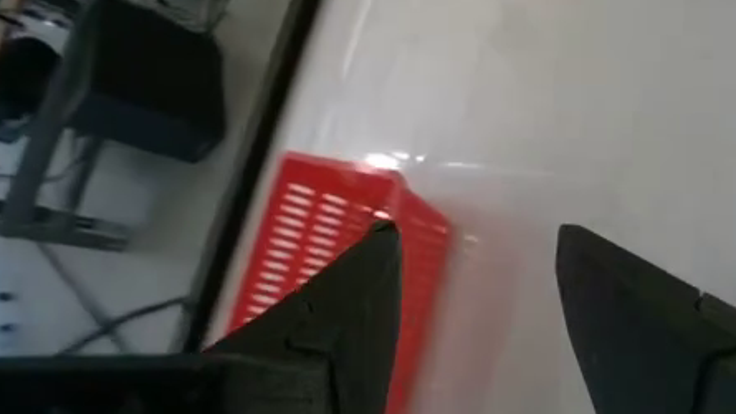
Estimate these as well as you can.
forward gap from fingertips along the gripper's axis to the red basket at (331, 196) ... 21.4 cm.
lateral correction for the red basket ... Left.
